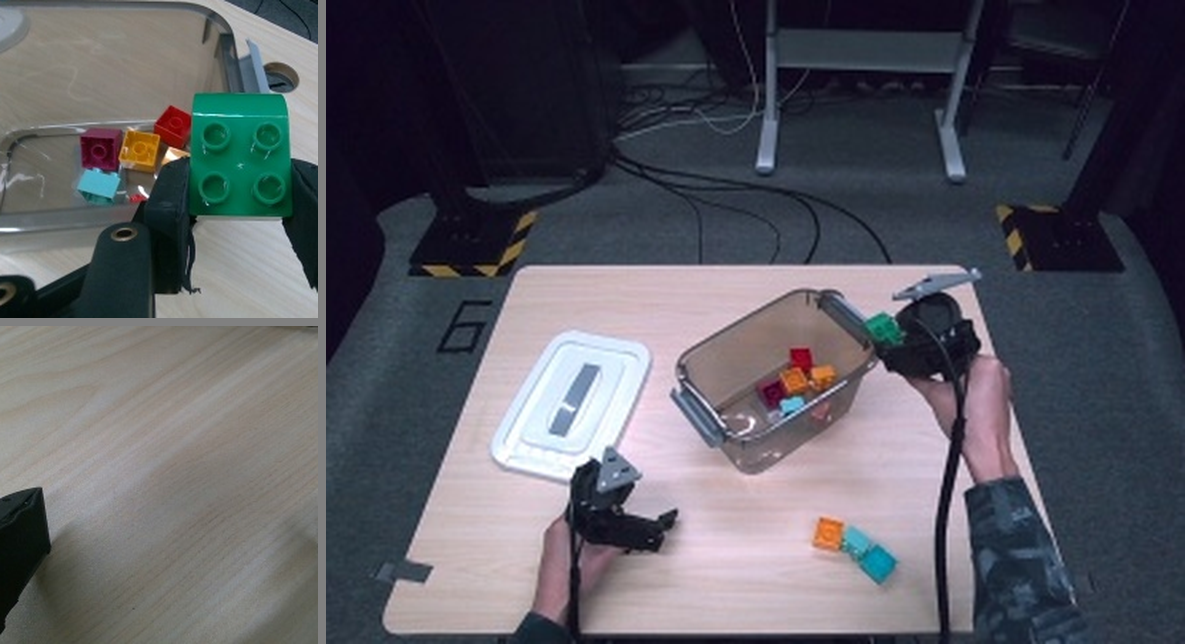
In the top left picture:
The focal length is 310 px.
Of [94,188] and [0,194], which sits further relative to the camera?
[0,194]

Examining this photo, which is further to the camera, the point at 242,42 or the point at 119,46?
the point at 242,42

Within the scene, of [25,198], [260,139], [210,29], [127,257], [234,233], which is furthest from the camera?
[25,198]

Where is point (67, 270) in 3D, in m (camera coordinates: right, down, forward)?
(-0.075, 0.094, 0.275)

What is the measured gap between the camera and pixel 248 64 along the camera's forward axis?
214 millimetres

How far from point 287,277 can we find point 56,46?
0.272 meters

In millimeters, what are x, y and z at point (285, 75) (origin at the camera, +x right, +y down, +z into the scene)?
(163, -109, 379)

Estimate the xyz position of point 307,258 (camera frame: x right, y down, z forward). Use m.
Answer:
(0.039, 0.026, 0.076)

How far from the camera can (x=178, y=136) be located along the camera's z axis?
29.6 centimetres

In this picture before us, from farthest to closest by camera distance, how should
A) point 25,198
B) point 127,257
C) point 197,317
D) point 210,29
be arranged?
point 25,198 → point 197,317 → point 210,29 → point 127,257

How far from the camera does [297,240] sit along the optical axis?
84 millimetres

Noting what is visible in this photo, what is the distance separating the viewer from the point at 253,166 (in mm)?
92

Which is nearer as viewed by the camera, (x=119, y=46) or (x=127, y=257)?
(x=127, y=257)

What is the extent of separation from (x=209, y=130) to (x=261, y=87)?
115 millimetres

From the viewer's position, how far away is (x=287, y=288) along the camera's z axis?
0.253 metres

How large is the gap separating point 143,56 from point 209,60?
0.058 metres

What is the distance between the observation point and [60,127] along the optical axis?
13.33 inches

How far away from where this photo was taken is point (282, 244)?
0.889 ft

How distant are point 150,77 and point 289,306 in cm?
23.5

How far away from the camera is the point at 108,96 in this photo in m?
0.311

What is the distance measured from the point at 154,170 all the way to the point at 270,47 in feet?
0.756

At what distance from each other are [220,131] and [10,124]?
0.296 m

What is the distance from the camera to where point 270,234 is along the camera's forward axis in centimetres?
27.6
